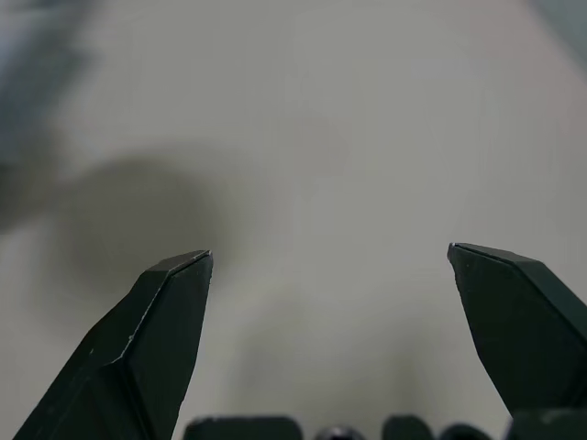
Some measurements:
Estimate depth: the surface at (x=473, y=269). roughly 89mm
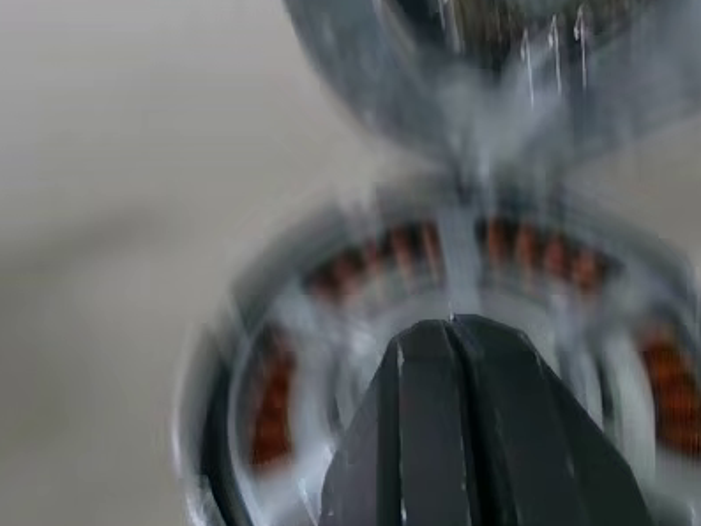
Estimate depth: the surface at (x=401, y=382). roughly 78mm
